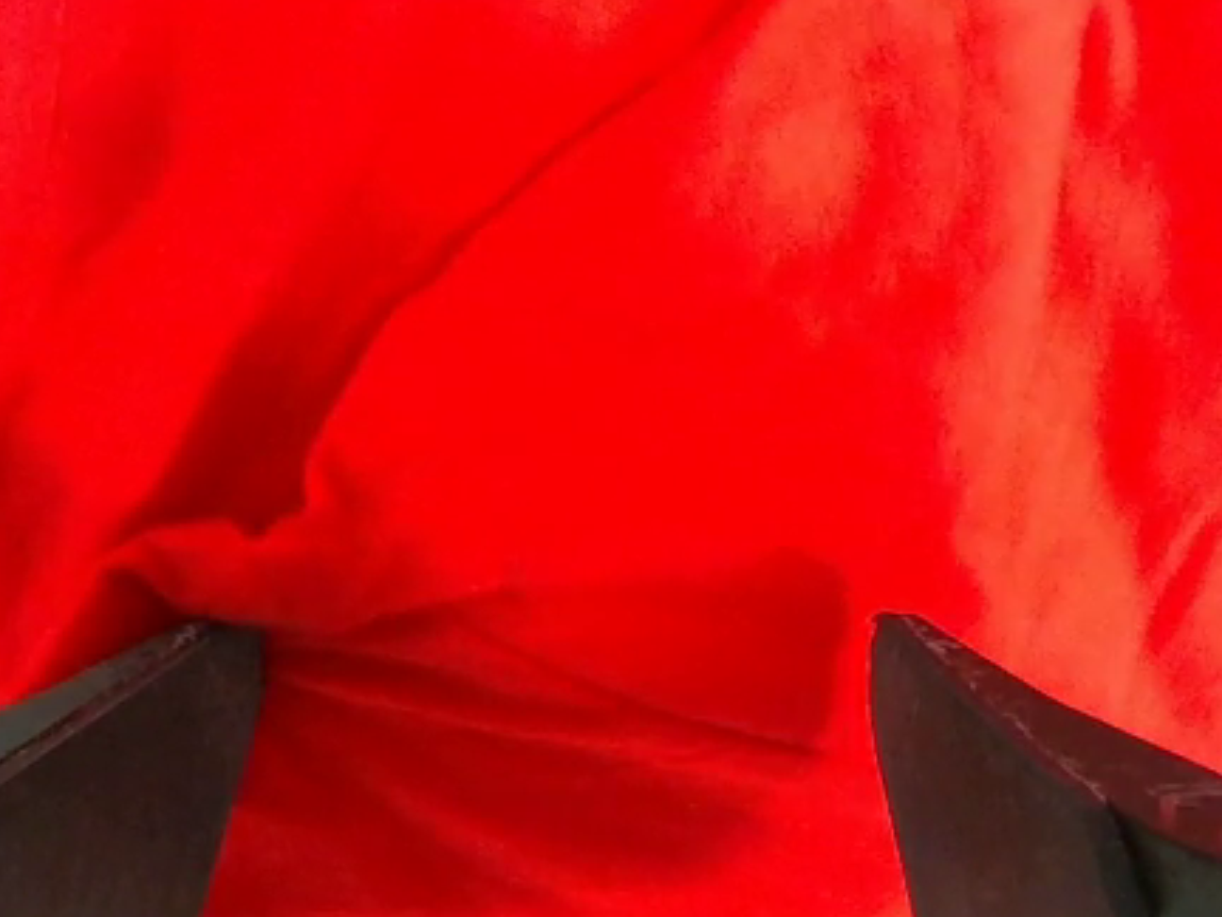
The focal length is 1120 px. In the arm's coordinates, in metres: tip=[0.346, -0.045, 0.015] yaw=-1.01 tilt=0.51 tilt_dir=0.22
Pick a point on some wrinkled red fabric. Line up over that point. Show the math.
Wrinkled red fabric: at (533, 267)
Spot straight below the gripper: (555, 636)
Gap right in the picture ≈ -0.001 m
Gap up in the picture ≈ 0.050 m
Picture right, in the arm's axes = (cos(yaw), sin(yaw)) = (cos(-1.01), sin(-1.01)) = (0.532, -0.847)
Picture up, in the arm's axes = (-sin(yaw), cos(yaw)) = (0.847, 0.532)
Move = gap right * picture right + gap up * picture up = -0.001 * (0.532, -0.847) + 0.050 * (0.847, 0.532) = (0.042, 0.027) m
Target = tip + move = (0.346, -0.045) + (0.042, 0.027) = (0.388, -0.018) m
Distance to move = sqrt(0.042^2 + 0.027^2) = 0.050 m
Already lined up (within 0.02 m)? 0.050 >= 0.02, so no
